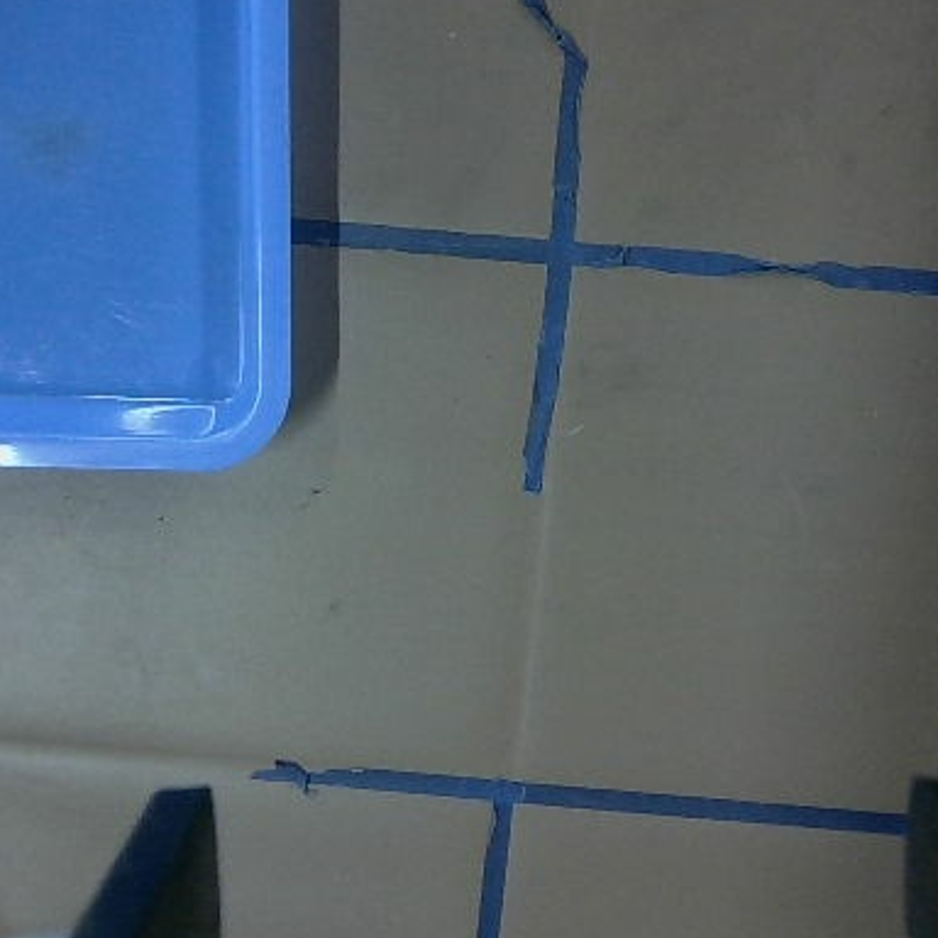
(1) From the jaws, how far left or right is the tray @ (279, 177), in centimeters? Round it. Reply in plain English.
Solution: Something like 9 cm left.
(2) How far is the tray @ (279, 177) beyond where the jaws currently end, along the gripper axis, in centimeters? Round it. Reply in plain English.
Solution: I'd say 29 cm.
